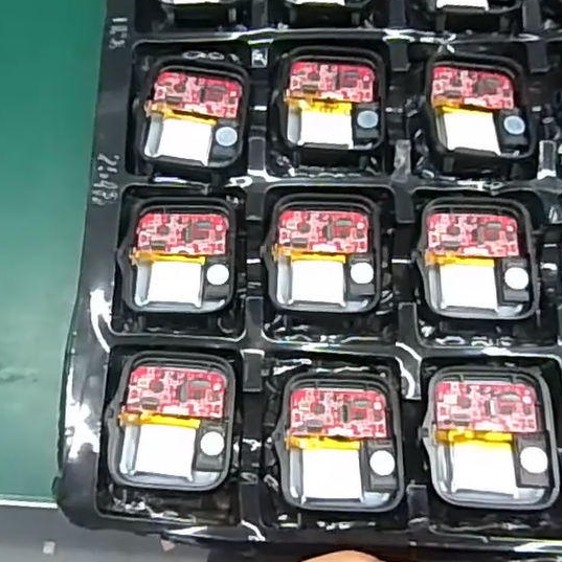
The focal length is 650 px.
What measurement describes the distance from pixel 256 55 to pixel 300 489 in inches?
5.97

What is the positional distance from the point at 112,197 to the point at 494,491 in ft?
0.51

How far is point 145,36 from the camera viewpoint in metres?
0.24

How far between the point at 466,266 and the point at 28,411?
0.529ft

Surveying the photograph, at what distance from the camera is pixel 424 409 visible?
0.667 ft

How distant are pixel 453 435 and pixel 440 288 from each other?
0.05 meters

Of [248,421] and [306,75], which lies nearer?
[248,421]

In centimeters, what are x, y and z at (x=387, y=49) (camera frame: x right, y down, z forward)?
(3.8, -8.3, 23.4)

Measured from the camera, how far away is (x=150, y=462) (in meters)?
0.20

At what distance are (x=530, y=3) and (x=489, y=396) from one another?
0.14 meters

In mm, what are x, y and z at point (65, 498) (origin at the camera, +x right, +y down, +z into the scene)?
(-66, 66, 194)

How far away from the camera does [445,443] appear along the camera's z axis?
202 millimetres

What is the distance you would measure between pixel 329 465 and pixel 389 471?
0.060ft

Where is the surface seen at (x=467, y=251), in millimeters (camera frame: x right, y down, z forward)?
(62, -10, 218)

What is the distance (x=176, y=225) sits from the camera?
223mm

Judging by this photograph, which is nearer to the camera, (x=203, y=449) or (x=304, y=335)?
(x=203, y=449)

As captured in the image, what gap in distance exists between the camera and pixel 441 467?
0.20 meters

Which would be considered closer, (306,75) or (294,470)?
(294,470)

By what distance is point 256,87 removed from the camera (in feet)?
0.78

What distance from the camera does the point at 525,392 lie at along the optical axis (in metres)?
0.20

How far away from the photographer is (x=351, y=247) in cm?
22.0
